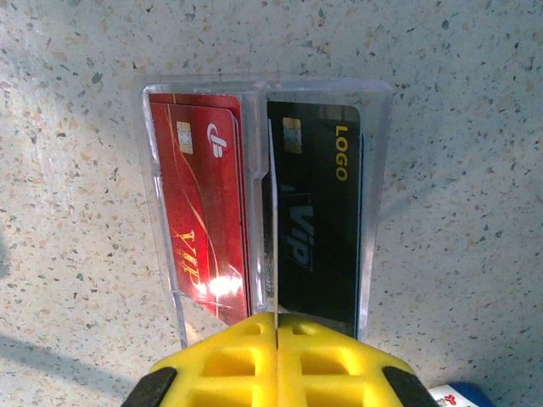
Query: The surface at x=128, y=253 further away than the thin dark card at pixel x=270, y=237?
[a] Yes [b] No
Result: a
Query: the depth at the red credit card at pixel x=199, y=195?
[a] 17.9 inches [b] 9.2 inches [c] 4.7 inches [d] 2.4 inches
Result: c
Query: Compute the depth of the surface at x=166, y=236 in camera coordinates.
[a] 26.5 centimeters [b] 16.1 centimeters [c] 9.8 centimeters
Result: b
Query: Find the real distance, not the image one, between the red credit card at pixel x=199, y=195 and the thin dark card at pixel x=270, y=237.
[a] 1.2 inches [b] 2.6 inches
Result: a
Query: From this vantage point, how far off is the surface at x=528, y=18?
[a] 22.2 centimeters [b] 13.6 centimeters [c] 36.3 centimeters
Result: b
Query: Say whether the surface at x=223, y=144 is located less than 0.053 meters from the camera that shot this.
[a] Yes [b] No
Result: b
